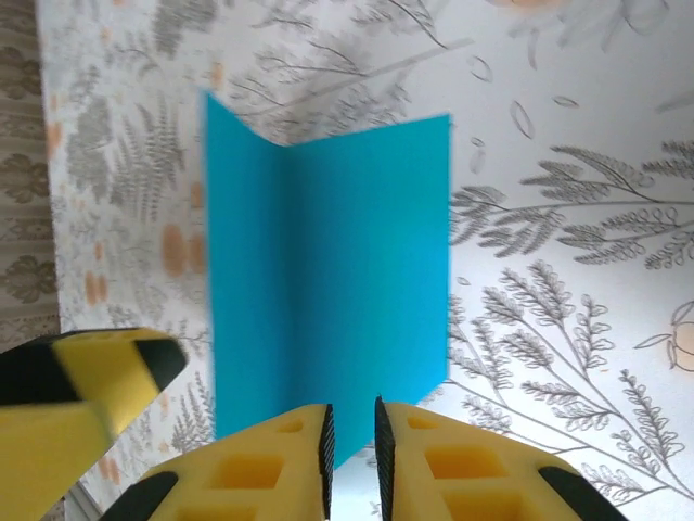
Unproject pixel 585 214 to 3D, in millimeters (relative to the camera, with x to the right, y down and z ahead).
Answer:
(71, -14, 128)

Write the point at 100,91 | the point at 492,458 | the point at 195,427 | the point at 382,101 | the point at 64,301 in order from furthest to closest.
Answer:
the point at 64,301 > the point at 100,91 > the point at 195,427 > the point at 382,101 > the point at 492,458

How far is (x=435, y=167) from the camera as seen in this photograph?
0.162 meters

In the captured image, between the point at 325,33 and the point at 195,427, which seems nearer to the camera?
the point at 325,33

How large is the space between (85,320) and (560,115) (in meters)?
0.535

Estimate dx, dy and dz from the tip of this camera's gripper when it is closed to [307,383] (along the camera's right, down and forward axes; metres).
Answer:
(-0.023, 0.027, 0.121)

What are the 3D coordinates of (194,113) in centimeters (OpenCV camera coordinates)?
(-10.4, -9.8, 28.3)

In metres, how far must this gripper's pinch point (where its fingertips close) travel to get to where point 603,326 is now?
0.084

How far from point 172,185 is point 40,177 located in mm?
429

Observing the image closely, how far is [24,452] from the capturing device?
0.116 metres

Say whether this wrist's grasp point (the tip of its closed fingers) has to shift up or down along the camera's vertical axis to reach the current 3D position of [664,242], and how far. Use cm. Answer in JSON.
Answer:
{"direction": "up", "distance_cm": 4.0}

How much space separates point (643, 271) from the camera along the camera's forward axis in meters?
0.119

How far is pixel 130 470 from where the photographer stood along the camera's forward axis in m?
0.426

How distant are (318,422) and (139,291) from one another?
343 millimetres

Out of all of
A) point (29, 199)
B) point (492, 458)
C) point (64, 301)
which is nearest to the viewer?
point (492, 458)

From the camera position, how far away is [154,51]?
1.043ft

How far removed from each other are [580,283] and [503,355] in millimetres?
37

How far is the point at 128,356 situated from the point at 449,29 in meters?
0.199

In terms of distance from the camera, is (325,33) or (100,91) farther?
(100,91)

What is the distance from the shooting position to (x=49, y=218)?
1.997 feet

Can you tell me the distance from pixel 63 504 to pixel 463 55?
2.664ft

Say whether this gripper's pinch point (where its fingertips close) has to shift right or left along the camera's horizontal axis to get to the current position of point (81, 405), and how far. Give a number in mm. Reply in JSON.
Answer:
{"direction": "left", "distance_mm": 85}

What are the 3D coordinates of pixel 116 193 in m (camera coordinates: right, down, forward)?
(-0.219, -0.062, 0.393)

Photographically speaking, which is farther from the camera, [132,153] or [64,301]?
[64,301]

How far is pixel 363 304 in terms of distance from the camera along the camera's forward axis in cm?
19.1

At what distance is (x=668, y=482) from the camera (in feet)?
0.388

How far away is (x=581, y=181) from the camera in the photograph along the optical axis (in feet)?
0.419
